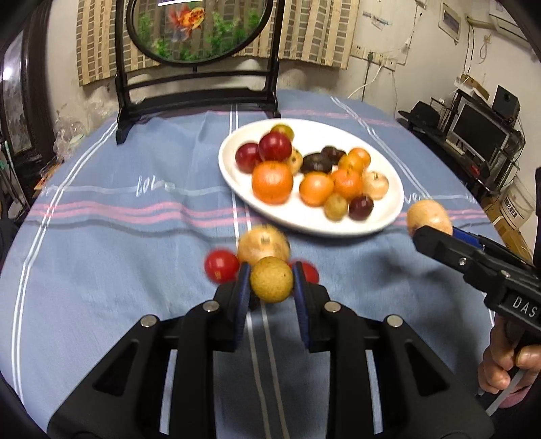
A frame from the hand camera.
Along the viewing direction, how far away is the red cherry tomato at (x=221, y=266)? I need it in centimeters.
The red cherry tomato at (x=221, y=266) sits about 15.9 cm away.
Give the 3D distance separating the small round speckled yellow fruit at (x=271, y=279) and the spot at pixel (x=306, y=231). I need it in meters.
Approximately 0.104 m.
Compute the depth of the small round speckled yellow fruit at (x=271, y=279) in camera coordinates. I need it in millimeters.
The depth is 106 mm.
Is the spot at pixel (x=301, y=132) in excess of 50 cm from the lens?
No
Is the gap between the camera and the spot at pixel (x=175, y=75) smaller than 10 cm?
No
